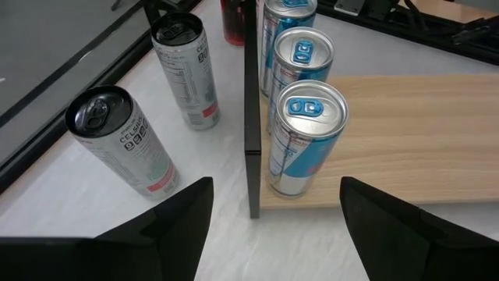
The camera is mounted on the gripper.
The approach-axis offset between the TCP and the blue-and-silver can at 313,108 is 8.4cm.
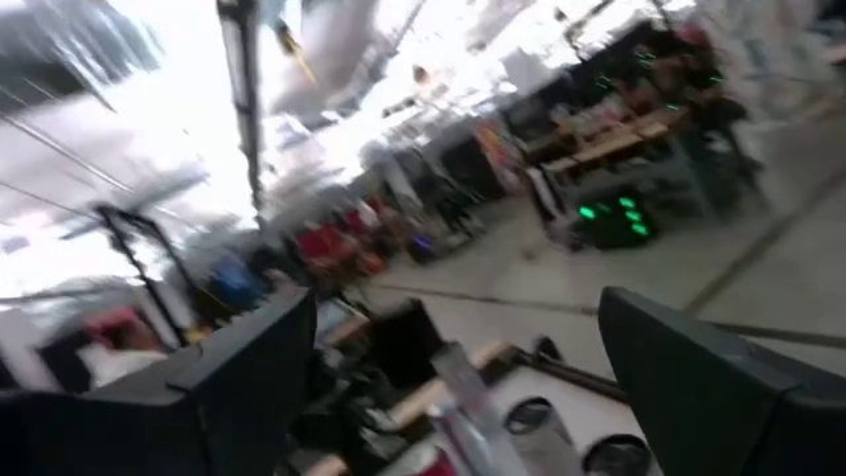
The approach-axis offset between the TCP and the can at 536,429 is 22.9cm.
